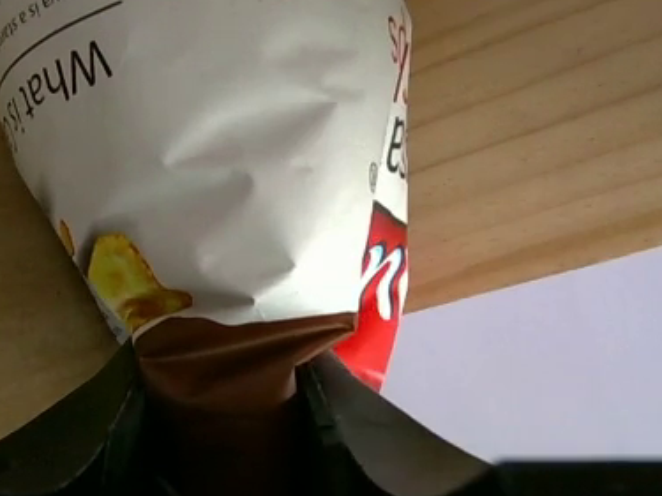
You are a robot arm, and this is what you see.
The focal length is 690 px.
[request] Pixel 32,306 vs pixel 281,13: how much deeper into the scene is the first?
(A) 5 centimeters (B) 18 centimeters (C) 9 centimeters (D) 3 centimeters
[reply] A
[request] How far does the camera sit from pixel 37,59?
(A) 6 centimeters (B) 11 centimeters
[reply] B
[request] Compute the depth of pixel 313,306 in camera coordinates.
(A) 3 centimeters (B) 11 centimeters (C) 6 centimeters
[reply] B
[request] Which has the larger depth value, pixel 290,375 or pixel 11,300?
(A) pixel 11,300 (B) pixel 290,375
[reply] A
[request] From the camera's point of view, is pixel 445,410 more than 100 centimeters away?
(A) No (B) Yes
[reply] A
